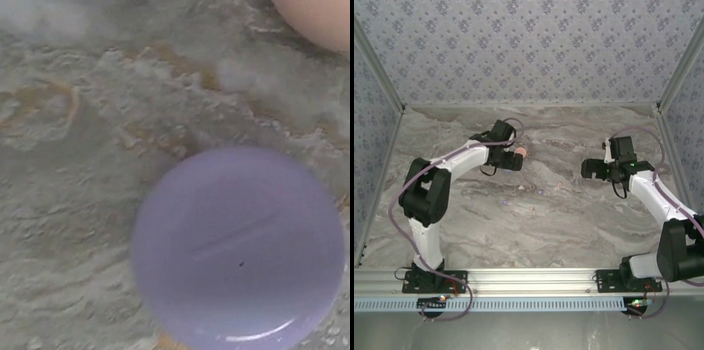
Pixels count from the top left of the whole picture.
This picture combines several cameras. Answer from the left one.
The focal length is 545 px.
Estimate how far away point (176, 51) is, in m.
0.14
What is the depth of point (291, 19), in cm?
12.7
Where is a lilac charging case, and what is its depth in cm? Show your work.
Pixel: (239, 253)
Edges: (130, 253), (345, 253)
Size in the image = 345 - 130 = 215 px
True size: about 5.1 cm
Depth = focal length * true size / size in the image = 545 * 5.1 / 215 = 12.9 cm
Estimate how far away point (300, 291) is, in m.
0.13
